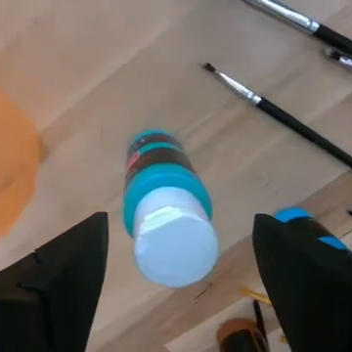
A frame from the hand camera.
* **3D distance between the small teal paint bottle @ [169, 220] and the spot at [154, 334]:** 17.9cm.
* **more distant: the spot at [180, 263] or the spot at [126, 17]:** The spot at [126, 17].
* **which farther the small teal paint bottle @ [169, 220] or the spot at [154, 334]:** The spot at [154, 334].
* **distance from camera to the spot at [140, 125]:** 18.1cm.
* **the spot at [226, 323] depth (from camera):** 24.3cm.
